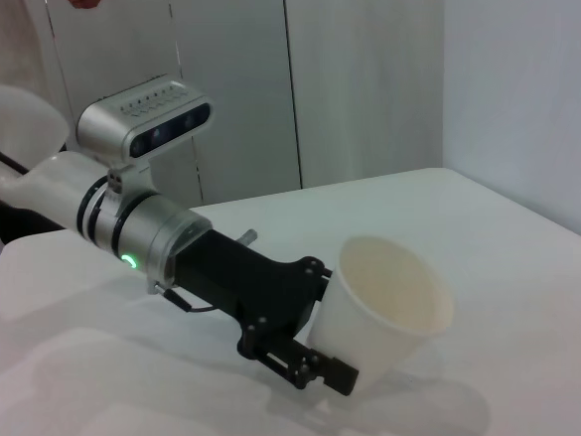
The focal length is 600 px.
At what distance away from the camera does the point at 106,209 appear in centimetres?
41.3

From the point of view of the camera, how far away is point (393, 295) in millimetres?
399

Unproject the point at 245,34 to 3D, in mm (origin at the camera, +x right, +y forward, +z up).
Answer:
(-119, 1604, 489)

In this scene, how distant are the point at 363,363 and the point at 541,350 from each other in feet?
0.571

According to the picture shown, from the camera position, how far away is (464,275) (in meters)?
0.580

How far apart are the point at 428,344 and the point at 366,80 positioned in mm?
871

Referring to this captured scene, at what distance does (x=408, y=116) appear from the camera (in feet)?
3.740

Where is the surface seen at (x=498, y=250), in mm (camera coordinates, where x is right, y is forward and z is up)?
(215, 626, -34)

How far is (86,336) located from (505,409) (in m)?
0.342

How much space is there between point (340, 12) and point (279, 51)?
0.356m

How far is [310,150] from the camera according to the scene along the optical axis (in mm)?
1679

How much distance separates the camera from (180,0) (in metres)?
1.539

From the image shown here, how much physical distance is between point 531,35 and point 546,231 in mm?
218

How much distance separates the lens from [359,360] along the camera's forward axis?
0.372 meters

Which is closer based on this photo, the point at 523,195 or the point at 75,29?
the point at 523,195

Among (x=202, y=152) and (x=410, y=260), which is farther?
(x=202, y=152)

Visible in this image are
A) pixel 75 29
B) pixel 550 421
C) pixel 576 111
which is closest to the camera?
pixel 550 421

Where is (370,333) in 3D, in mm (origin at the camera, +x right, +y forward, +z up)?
(48, 356, -68)

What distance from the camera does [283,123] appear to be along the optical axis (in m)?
1.734

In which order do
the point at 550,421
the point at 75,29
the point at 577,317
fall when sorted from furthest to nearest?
1. the point at 75,29
2. the point at 577,317
3. the point at 550,421

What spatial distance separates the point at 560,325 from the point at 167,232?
1.070ft

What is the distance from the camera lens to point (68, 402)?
1.453 ft

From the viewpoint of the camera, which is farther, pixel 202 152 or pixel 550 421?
pixel 202 152
